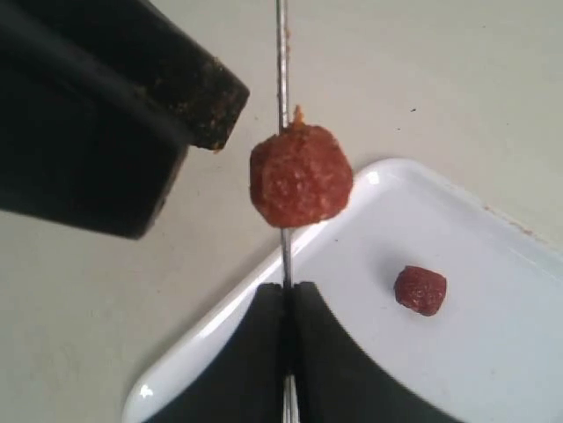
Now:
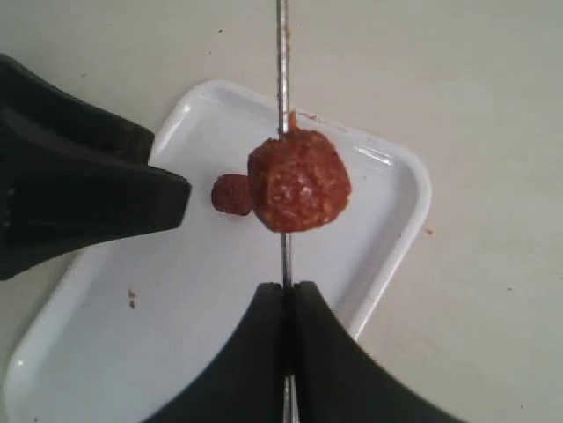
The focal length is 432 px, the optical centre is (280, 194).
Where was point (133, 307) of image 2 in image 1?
hidden
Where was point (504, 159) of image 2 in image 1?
out of view
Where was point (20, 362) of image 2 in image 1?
[148, 391]
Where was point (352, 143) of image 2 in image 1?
out of view
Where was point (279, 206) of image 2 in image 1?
moved
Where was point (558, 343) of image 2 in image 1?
out of view
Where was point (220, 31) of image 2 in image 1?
[413, 110]
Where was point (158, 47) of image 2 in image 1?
[341, 110]
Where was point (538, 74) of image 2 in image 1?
out of view
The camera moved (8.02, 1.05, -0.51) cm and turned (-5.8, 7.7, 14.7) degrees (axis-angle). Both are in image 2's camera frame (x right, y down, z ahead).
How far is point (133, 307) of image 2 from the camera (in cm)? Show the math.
In image 1: hidden, so can't triangulate
Estimated depth ~ 27.4 cm
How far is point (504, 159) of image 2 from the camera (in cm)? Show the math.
In image 1: out of view, so can't triangulate
Estimated depth ~ 21.3 cm
